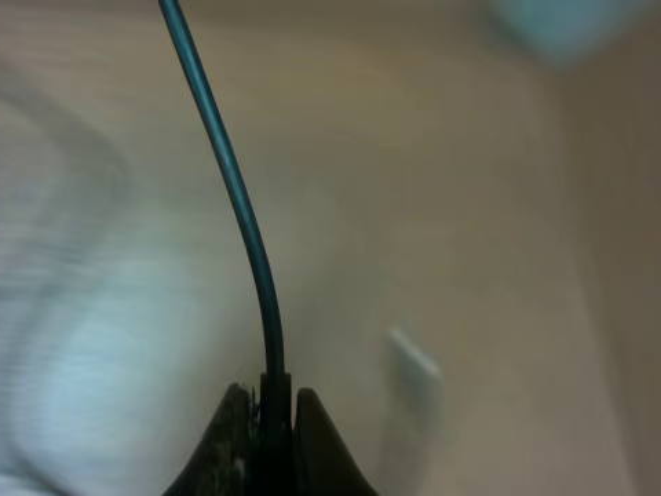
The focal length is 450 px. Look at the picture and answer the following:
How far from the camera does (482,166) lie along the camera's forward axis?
1.072ft

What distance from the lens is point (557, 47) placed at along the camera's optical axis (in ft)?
1.107

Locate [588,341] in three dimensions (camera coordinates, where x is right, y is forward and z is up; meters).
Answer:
(0.176, 0.324, -0.064)

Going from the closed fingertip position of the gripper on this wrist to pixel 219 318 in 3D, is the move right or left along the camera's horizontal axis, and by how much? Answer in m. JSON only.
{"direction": "left", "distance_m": 0.052}

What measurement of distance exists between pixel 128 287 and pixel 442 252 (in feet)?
0.639

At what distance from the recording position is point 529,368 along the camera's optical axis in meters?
0.303

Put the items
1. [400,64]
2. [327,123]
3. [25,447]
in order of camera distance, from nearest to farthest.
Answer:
[25,447]
[327,123]
[400,64]

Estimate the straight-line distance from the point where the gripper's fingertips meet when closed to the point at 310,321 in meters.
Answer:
0.167

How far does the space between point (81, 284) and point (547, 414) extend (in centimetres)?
29.4

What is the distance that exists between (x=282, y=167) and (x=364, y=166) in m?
0.055

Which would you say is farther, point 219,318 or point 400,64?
point 400,64

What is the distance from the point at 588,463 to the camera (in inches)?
11.93

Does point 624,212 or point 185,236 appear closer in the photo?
point 185,236

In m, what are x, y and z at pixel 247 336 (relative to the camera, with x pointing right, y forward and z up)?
(-0.047, 0.247, -0.050)

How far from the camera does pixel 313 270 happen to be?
0.269 metres

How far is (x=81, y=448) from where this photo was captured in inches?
8.24

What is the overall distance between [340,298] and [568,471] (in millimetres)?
184

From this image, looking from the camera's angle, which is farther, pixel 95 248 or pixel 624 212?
pixel 624 212

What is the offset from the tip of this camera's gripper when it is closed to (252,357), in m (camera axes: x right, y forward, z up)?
(-0.034, 0.151, -0.026)

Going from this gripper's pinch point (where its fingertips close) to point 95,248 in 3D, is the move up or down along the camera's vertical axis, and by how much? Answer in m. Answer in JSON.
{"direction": "up", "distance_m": 0.034}

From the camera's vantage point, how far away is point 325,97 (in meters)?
0.297

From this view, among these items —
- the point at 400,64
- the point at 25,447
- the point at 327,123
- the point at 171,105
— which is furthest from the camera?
the point at 400,64

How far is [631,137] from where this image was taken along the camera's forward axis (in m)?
0.295

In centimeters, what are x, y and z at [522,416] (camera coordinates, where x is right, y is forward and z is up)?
(12.0, 29.4, -10.7)

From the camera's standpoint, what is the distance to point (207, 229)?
0.253m

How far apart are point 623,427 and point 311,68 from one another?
31.6 centimetres

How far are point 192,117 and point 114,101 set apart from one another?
1.78 inches
